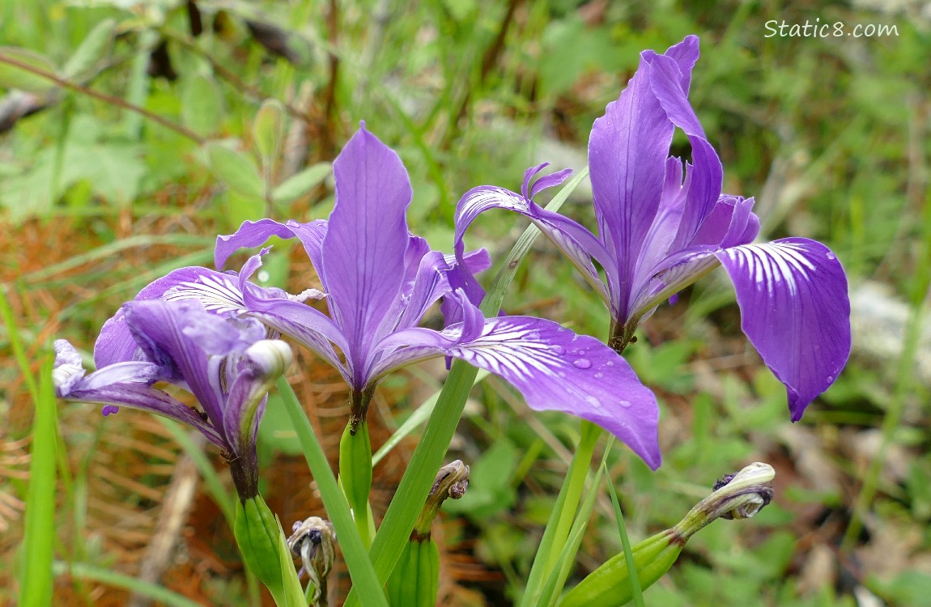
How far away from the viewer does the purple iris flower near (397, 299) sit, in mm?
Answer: About 221 mm from the camera.
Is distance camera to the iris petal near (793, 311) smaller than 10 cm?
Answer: no
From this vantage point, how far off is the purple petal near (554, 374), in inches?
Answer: Maybe 7.7 in.
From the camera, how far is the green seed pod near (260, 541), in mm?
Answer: Around 205 mm.
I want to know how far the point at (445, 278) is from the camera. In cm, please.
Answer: 22.9 cm.
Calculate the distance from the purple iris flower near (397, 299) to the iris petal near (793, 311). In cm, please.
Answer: Around 8.1 cm, point to point.
